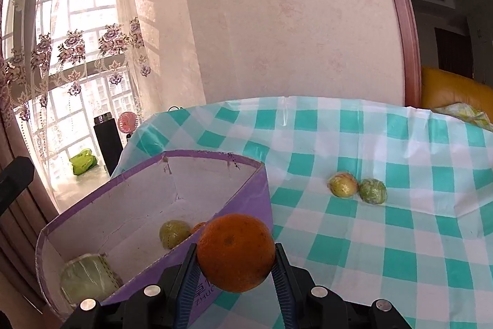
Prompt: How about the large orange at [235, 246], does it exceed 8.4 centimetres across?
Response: No.

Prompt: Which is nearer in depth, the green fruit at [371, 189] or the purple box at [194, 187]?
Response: The green fruit.

